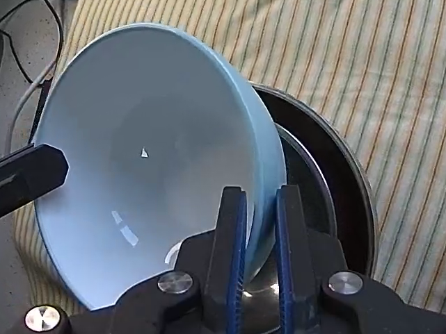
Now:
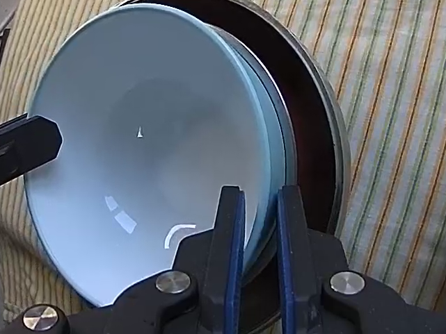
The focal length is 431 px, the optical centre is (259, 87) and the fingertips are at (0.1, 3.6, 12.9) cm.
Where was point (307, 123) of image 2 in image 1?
[345, 196]
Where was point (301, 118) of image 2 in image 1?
[341, 192]
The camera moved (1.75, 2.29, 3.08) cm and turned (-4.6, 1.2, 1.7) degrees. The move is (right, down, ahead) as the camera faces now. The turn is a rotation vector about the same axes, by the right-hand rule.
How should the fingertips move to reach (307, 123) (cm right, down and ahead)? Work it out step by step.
Same point in image 1: (345, 196)
Lens distortion: too large to triangulate
Estimated depth ≈ 14.3 cm
Right of the camera = (x − centre x) × depth ÷ focal length = (307 − 259) × 14.3 ÷ 431 = 1.6 cm
Down from the camera = (y − centre y) × depth ÷ focal length = (123 − 87) × 14.3 ÷ 431 = 1.2 cm
Offset = (right, down, depth) − fingertips = (1.6, 1.2, 14.3) − (0.1, 3.6, 12.9) = (1.5, -2.4, 1.4) cm
Between the fingers? no
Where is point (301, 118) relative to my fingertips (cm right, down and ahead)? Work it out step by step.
Same point in image 1: (341, 192)
Lens distortion: too large to triangulate
Estimated depth ≈ 14.4 cm
Right of the camera = (x − centre x) × depth ÷ focal length = (301 − 259) × 14.4 ÷ 431 = 1.4 cm
Down from the camera = (y − centre y) × depth ÷ focal length = (118 − 87) × 14.4 ÷ 431 = 1.0 cm
Offset = (right, down, depth) − fingertips = (1.4, 1.0, 14.4) − (0.1, 3.6, 12.9) = (1.3, -2.6, 1.5) cm
Between the fingers? no
